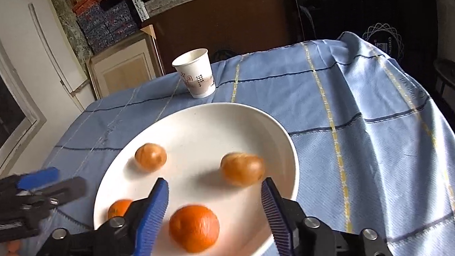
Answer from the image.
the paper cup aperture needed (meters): 0.060
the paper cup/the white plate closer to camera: white plate
